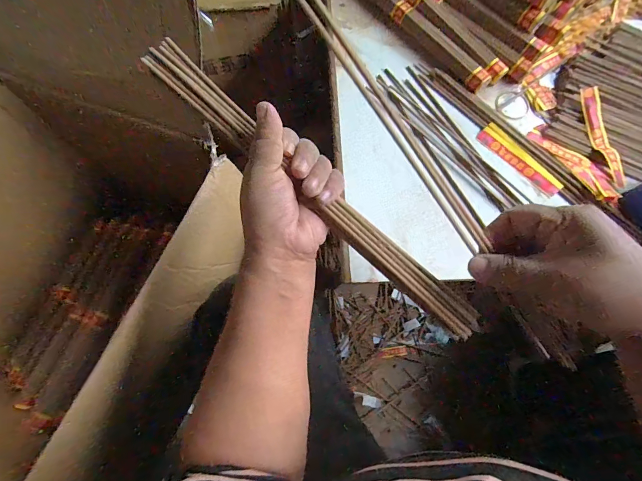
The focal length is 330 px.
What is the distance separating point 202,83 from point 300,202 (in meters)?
0.118

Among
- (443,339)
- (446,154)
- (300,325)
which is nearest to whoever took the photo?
(300,325)

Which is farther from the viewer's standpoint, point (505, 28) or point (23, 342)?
point (23, 342)

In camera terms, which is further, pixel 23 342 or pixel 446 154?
pixel 23 342

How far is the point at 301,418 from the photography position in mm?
272

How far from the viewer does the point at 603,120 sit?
1.355 feet

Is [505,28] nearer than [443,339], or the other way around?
[505,28]

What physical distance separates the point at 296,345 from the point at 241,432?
0.232 ft

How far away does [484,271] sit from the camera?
0.736 feet

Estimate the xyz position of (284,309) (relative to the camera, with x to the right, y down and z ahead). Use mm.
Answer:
(-28, 53, 252)

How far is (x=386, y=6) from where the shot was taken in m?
0.464

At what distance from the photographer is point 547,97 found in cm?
43.3

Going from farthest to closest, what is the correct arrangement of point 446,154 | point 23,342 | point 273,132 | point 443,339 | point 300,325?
point 443,339 > point 23,342 > point 446,154 > point 300,325 > point 273,132

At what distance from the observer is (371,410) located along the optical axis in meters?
0.690

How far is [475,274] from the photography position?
0.749ft

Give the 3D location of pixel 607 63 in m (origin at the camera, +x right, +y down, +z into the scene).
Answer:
(0.383, -0.237, 0.441)

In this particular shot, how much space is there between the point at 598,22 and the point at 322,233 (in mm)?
562

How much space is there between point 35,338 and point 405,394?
0.725 metres

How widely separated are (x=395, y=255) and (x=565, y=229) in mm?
107

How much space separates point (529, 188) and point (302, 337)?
32.5 centimetres

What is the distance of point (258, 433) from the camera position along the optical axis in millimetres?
236

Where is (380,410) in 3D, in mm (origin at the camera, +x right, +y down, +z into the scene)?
(124, 357, 692)

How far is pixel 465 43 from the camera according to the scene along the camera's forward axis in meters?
0.433
